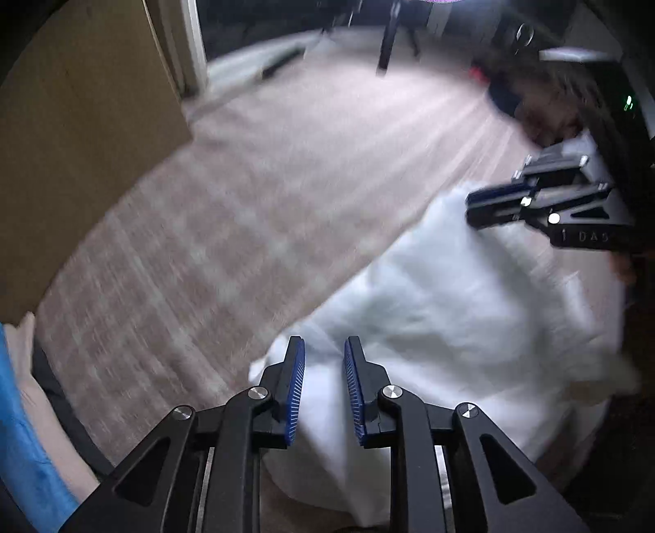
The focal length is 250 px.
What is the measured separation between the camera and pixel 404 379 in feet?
0.440

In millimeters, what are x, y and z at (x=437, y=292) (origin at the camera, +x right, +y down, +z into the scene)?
(73, 10, 153)

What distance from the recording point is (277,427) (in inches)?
2.60

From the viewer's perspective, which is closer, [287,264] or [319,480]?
[319,480]

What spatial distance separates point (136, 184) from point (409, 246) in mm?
257

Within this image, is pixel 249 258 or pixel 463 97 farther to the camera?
pixel 463 97

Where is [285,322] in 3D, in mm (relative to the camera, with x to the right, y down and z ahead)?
(-24, 28, 152)

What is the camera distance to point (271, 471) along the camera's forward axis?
0.117 m

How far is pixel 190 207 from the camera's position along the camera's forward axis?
0.584 feet

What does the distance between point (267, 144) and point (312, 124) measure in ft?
0.175

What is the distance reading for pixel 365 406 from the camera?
74mm

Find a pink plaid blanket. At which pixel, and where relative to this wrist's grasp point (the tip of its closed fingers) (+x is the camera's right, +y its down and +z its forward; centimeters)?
[254, 197], offset (-5.5, -9.6, 5.3)

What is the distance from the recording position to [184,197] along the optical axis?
0.181 meters

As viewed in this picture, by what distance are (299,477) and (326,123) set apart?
29.7 centimetres

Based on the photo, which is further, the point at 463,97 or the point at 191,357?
the point at 463,97

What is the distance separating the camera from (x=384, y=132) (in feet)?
0.733

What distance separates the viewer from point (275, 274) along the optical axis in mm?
163

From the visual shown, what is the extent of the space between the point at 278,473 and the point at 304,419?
1.79 inches
